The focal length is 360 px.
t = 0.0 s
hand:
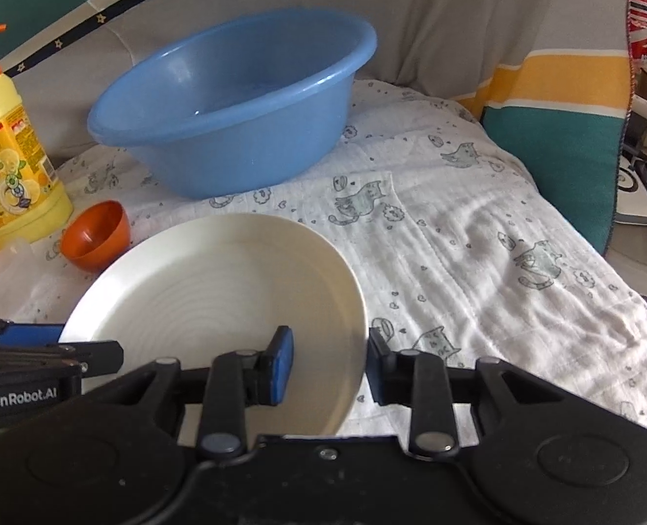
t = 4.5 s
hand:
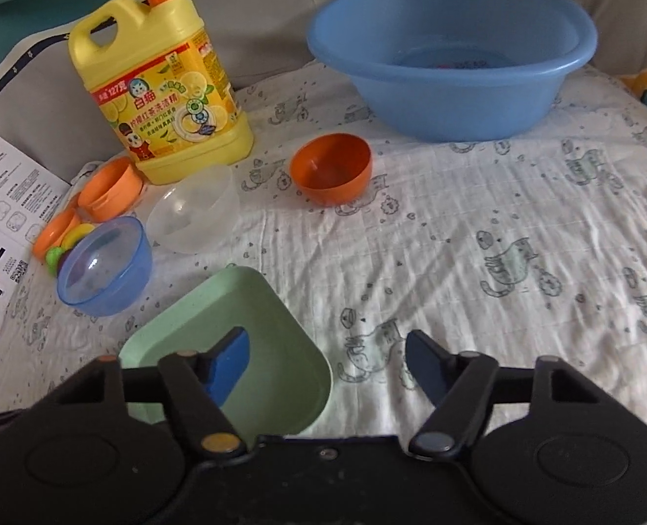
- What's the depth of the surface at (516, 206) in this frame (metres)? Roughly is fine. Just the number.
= 0.23
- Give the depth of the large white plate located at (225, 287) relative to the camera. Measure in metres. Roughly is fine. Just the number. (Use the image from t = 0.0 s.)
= 0.19
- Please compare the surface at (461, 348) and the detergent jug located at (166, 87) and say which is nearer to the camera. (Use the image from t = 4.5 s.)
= surface at (461, 348)
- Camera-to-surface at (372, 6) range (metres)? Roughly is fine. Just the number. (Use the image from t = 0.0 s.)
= 0.34
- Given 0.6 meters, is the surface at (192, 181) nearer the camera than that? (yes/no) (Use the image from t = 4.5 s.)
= yes
